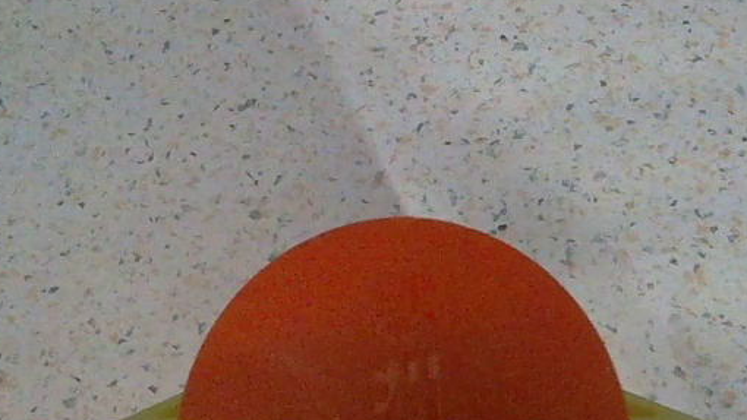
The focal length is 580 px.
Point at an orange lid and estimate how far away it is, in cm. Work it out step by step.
Position in the image: (402, 392)
Edges: (188, 386), (618, 386)
Apparent size = 618 − 188 = 430 px
Real size ≈ 5.0 cm
Distance from the camera = focal length × real size ÷ apparent size = 580 × 5.0 ÷ 430 = 6.7 cm
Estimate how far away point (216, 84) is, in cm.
21.6
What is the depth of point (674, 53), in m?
0.198
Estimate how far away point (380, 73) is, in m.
0.209
